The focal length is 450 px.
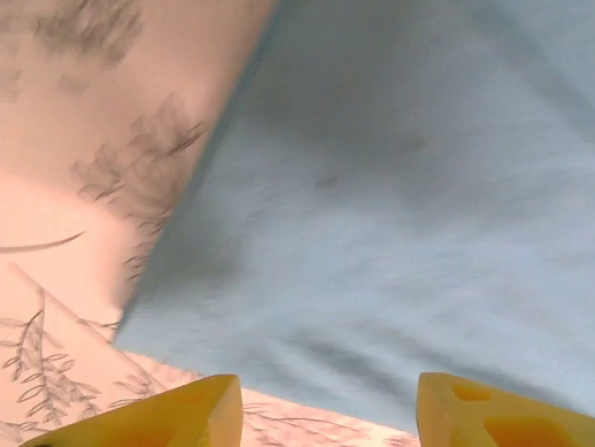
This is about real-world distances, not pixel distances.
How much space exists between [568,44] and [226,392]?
0.363 ft

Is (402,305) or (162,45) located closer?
(162,45)

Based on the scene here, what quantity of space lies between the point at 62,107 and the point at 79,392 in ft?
0.294

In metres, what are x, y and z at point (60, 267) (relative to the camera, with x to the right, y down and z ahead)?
(-0.064, 0.012, 0.124)

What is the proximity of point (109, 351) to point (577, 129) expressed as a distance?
0.483ft

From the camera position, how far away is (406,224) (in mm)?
124

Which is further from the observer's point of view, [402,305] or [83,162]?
[402,305]

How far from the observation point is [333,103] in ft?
0.357

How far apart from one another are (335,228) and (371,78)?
40 millimetres

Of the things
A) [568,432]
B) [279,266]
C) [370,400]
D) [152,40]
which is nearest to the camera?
[568,432]

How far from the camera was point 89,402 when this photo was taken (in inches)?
5.74

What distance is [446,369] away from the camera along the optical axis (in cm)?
14.8

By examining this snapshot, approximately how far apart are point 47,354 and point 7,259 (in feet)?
0.108

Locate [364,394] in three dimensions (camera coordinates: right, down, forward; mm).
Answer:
(23, 58, 151)

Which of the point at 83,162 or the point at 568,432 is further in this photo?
the point at 83,162

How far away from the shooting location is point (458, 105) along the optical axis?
0.360 ft

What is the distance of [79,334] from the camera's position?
0.440 ft

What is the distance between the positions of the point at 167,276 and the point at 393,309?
0.221 ft

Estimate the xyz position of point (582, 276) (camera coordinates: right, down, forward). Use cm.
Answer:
(9.0, 1.7, 13.4)

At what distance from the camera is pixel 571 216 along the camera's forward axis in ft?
0.410

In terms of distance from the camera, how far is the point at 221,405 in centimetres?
7.8

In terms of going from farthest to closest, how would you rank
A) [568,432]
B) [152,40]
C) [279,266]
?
[279,266] > [152,40] > [568,432]

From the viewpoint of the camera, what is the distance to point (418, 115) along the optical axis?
11.1cm
